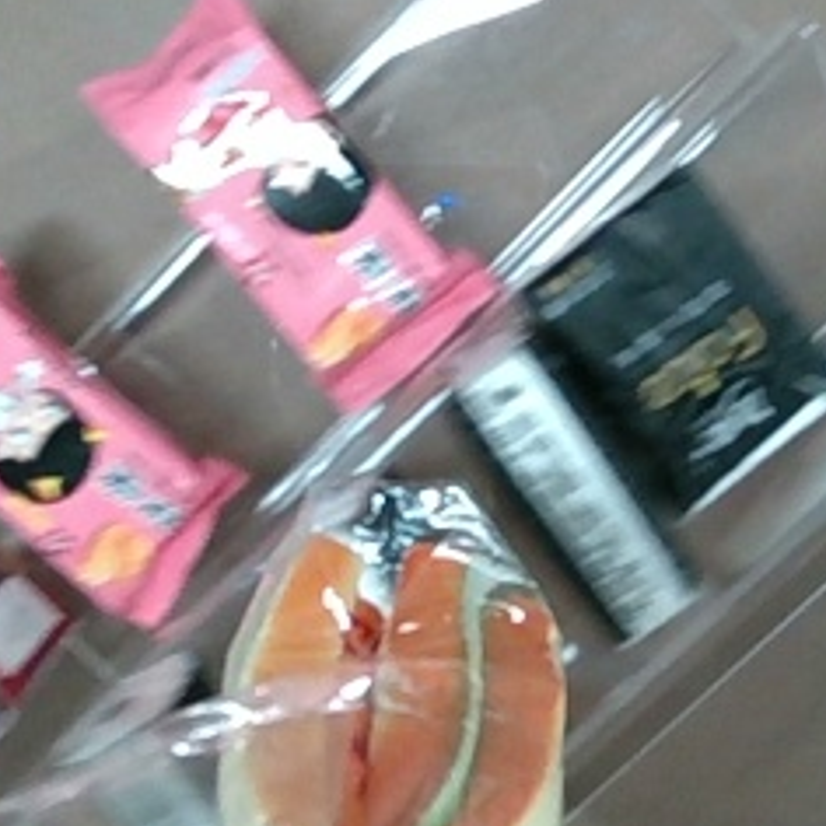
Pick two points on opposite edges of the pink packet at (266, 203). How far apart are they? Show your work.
Real size ~ 4.6 cm
Edge pixels: (218, 246), (342, 138)
Size in pixels = sqrt((342 - 218)**2 + (246 - 138)**2) = 164 px
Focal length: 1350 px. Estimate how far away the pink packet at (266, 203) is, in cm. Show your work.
Depth = focal length * real size / size in pixels = 1350 * 4.6 / 164 = 37.9 cm
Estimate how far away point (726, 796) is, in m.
0.481
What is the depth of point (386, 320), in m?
0.384
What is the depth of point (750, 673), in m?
0.471
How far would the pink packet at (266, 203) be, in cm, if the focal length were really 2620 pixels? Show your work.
Depth = focal length * real size / size in pixels = 2620 * 4.6 / 164 = 73.5 cm
